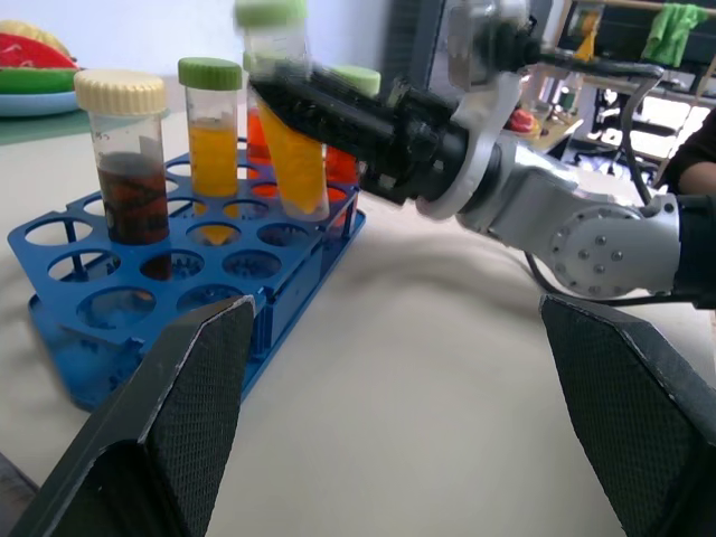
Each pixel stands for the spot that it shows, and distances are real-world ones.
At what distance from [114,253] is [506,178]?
0.210 meters

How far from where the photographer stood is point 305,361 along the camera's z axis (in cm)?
22.8

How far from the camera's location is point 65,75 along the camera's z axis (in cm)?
47.2

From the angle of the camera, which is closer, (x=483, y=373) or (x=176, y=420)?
(x=176, y=420)

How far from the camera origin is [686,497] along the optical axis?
59 mm

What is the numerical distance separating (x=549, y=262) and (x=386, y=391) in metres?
0.132

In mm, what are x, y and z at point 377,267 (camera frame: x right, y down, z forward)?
(13, -1, 316)

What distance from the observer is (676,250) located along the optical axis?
0.243 meters

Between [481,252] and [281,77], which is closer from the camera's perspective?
[281,77]

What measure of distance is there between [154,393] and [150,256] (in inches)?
6.66

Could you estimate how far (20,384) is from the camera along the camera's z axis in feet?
0.630

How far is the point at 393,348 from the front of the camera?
0.246 meters

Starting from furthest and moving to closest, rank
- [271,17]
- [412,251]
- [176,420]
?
[412,251], [271,17], [176,420]

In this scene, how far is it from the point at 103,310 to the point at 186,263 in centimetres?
4.4

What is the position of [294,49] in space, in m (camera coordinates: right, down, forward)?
(-0.031, -0.106, 0.213)

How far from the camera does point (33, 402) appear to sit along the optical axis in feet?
0.608

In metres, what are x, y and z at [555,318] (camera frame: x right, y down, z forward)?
(0.043, 0.011, 0.097)

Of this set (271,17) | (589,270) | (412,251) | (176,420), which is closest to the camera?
(176,420)

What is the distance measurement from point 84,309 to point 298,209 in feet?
0.406

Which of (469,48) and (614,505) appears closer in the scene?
(614,505)

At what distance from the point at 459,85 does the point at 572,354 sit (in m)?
0.193

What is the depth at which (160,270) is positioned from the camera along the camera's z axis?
218 mm

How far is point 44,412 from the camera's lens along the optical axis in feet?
0.597
